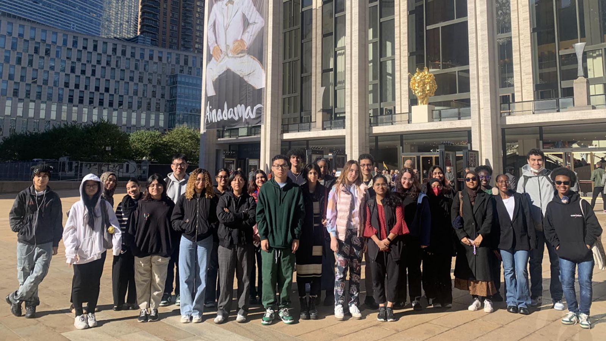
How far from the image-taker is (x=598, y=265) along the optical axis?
14.7 feet

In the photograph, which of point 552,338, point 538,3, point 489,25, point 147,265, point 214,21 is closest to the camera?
point 552,338

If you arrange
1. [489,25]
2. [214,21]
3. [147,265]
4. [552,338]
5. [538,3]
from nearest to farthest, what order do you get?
[552,338] < [147,265] < [489,25] < [538,3] < [214,21]

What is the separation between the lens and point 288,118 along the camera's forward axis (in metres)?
36.0

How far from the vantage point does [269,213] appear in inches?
189

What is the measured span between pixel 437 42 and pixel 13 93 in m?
85.5

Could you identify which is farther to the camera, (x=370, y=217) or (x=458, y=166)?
(x=458, y=166)

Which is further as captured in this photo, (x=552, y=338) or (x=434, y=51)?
(x=434, y=51)

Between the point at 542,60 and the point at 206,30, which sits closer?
the point at 542,60

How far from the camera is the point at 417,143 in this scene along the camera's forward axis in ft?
86.3

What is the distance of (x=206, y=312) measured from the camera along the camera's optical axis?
512 cm

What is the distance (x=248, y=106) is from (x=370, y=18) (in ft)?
42.3

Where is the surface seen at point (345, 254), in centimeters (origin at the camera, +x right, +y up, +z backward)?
(55, -108, -494)

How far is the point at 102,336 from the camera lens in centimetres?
421

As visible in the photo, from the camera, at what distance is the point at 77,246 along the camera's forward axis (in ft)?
14.8

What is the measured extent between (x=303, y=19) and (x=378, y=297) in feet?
110

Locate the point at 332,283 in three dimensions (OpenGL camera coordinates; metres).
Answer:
(0.43, -1.65, -5.60)

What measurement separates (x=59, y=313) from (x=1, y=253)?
206 inches

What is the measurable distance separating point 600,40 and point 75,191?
119 feet

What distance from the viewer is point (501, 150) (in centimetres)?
2141

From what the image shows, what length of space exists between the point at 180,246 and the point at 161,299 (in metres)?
1.13

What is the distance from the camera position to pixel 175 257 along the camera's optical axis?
5441 millimetres

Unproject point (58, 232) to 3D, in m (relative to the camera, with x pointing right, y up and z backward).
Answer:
(-3.15, -0.80, -4.95)
